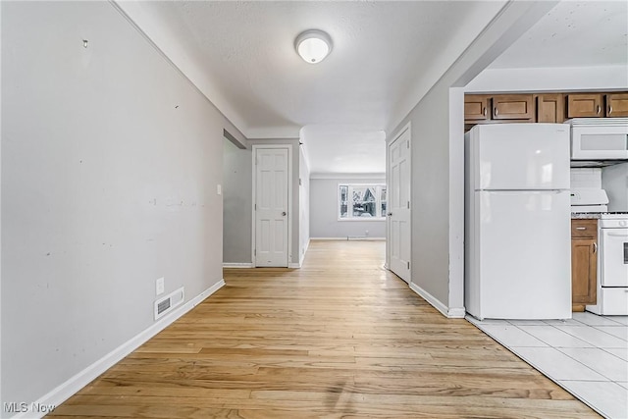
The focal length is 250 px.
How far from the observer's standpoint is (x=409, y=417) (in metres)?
1.13

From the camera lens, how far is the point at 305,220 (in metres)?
6.56

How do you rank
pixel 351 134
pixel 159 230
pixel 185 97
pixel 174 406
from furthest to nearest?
pixel 351 134 > pixel 185 97 > pixel 159 230 > pixel 174 406

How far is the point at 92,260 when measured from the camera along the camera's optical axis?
1363 millimetres

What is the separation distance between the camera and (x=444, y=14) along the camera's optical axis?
70.5 inches

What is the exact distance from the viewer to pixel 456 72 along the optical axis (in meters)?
2.09

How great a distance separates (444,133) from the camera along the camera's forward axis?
236cm

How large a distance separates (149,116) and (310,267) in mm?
3308

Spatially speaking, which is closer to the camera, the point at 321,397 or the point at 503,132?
the point at 321,397

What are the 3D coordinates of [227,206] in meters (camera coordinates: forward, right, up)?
(4.43, -1.51, 0.05)

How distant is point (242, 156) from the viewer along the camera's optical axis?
4430mm

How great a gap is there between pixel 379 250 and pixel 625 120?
4737 millimetres

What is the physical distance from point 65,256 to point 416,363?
77.5 inches

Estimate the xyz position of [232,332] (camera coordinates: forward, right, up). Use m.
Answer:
(1.95, -0.63, -0.94)

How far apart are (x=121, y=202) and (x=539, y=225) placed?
10.2 feet

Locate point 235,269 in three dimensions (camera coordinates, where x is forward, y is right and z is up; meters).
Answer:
(4.26, -1.33, -1.00)

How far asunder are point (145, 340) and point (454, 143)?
2.90 m

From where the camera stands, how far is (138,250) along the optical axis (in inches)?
67.5

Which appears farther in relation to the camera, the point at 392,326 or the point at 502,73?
the point at 502,73

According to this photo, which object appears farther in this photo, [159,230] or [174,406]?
[159,230]

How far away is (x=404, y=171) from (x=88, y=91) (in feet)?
10.5

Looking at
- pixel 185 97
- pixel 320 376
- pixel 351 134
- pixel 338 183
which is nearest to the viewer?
pixel 320 376

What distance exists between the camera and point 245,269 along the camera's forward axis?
4266 mm
